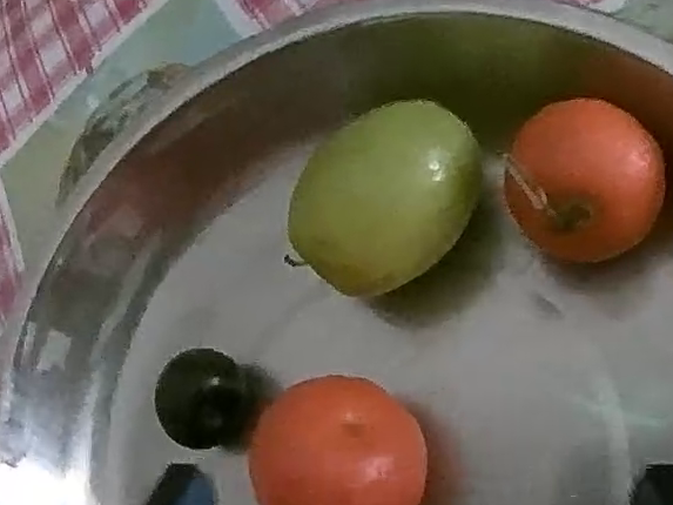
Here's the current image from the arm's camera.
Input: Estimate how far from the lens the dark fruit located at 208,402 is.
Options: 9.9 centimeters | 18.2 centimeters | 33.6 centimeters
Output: 18.2 centimeters
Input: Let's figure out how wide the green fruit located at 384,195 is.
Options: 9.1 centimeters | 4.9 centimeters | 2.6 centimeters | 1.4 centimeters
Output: 4.9 centimeters
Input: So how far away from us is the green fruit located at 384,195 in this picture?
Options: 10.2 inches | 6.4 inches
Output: 6.4 inches
